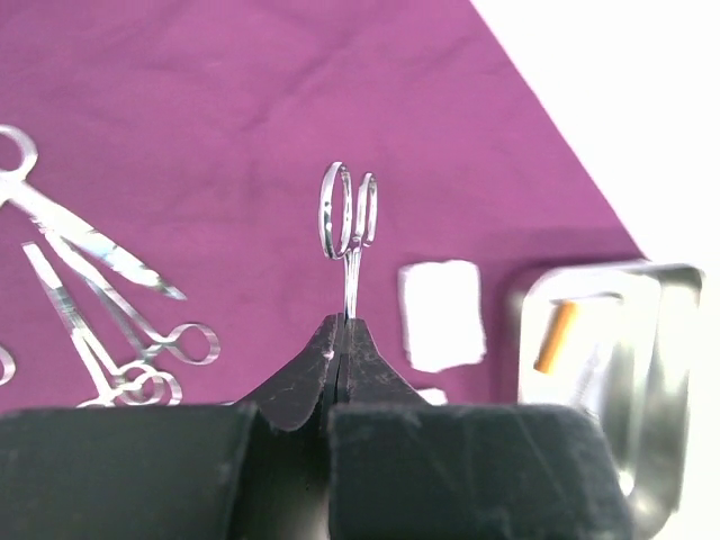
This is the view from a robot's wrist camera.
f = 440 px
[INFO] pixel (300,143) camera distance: 11 inches
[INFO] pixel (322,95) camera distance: 11 inches
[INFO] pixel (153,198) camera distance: 10 inches
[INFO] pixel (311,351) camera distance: 4 inches
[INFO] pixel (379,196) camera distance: 11 inches
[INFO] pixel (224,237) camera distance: 11 inches
